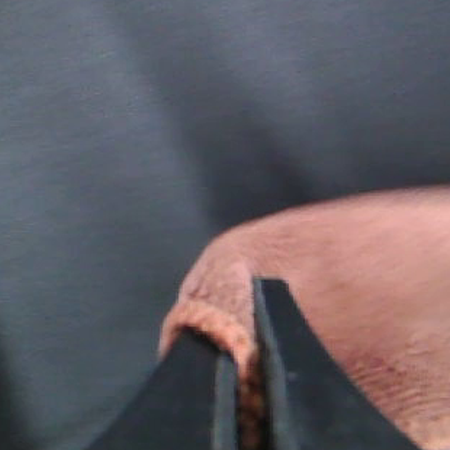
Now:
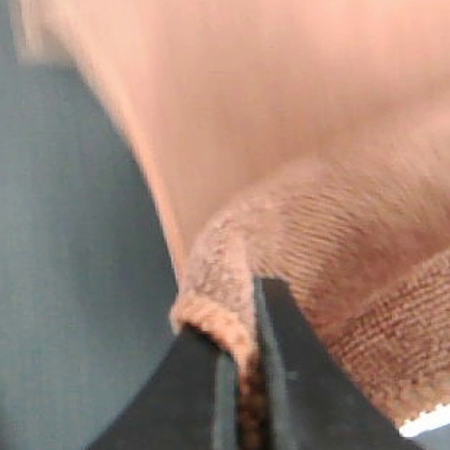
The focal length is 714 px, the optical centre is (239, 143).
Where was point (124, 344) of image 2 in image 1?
[46, 200]
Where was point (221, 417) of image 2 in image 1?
on the gripper
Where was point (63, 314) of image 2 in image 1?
[6, 185]
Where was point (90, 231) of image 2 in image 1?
[21, 134]
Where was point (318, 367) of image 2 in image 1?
on the gripper
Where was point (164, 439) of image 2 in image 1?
on the gripper
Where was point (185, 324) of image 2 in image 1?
on the gripper
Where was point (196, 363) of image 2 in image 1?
on the gripper
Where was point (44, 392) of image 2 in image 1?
out of view
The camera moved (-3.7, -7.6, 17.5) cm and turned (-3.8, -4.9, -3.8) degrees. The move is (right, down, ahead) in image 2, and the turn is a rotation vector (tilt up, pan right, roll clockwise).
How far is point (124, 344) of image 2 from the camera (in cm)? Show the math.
In image 1: (46, 200)
Lens distortion: small
Without the rotation = (46, 200) rotated by (3.8, 4.9, 3.8) degrees = (109, 141)
Disparity in y = 141 − 344 = -203 px
Pixels from centre = 141 − 143 = -2 px
Depth = (focal length × move down − pixels from centre × move ahead) ÷ disparity = (714 × (-7.6) − (-2) × 17.5) ÷ (-203) = (-5426.4 − (-35)) ÷ (-203) = -5391.4 ÷ (-203) = 26.6 cm
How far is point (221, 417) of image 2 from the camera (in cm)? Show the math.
In image 1: it moves with the camera, so can't triangulate
Depth ≈ 7.8 cm
